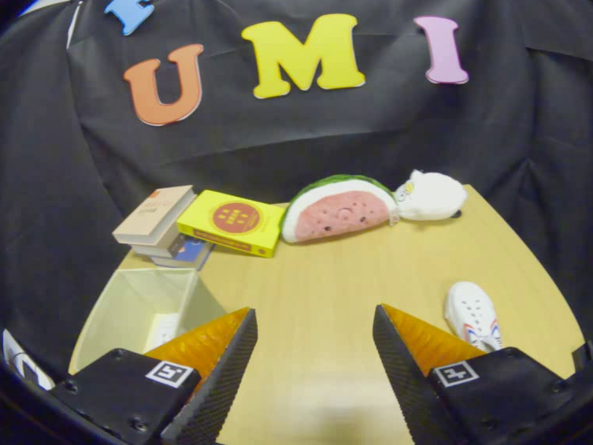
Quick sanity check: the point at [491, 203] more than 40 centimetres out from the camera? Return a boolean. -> True
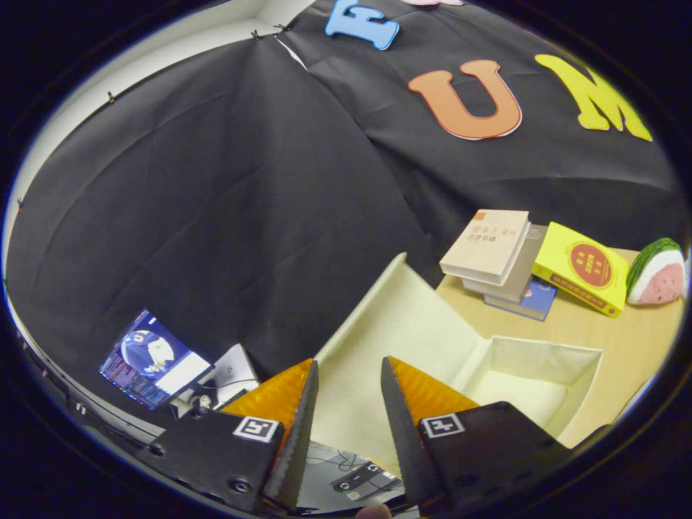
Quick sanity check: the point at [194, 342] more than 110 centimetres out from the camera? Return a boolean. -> False
